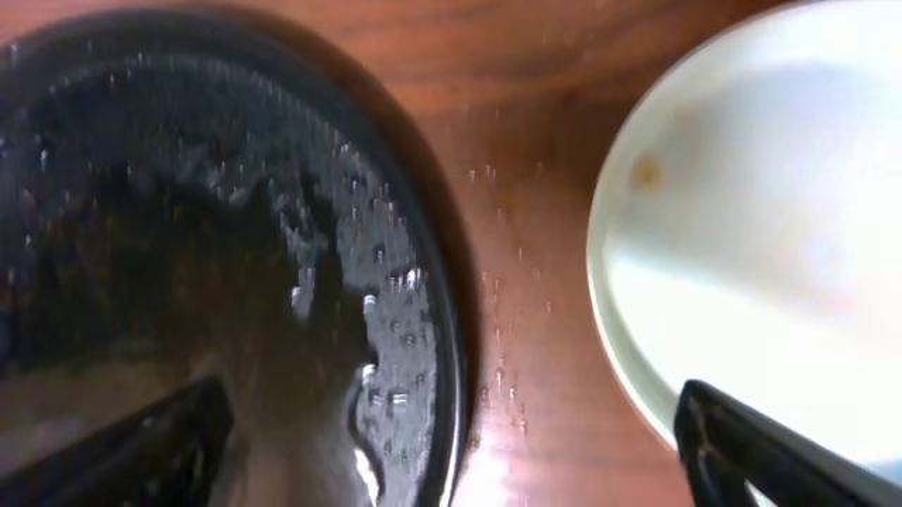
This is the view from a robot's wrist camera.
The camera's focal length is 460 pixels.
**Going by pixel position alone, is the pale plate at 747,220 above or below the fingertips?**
In the image, the pale plate at 747,220 is above the fingertips.

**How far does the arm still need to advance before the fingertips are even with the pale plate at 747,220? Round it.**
Still 0.10m.

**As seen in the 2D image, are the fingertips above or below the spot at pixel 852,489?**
In the 2D image, the fingertips are above the spot at pixel 852,489.

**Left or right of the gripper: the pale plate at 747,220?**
Right!

